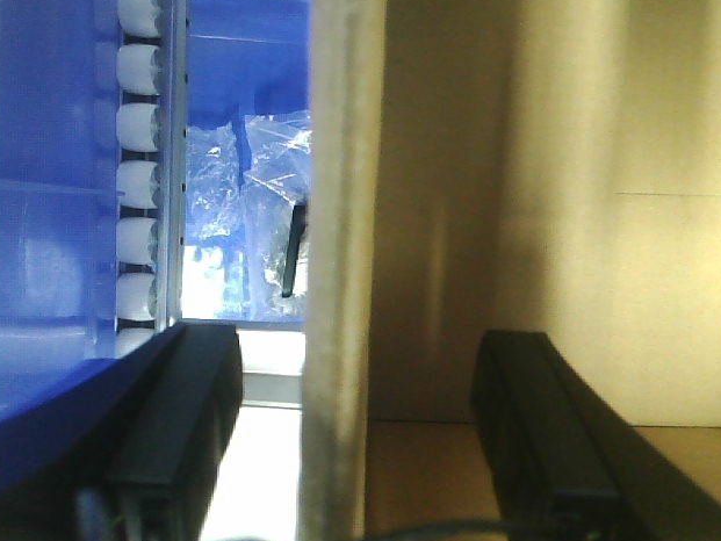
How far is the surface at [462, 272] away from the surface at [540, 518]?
~8.5 inches
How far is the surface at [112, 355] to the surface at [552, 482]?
~13.6 inches
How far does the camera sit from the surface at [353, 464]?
~3.5 inches
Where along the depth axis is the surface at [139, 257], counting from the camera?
~14.4 inches
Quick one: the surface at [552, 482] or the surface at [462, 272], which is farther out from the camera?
the surface at [462, 272]
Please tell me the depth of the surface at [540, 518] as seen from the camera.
~3.1 inches
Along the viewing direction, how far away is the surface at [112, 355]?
~14.5 inches
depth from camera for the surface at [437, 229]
~11.4 inches
